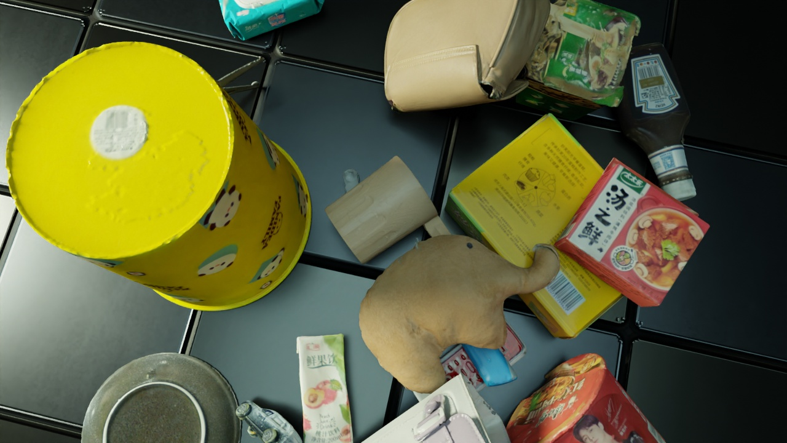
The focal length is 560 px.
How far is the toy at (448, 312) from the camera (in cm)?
59.8
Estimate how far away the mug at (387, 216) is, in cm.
65.1
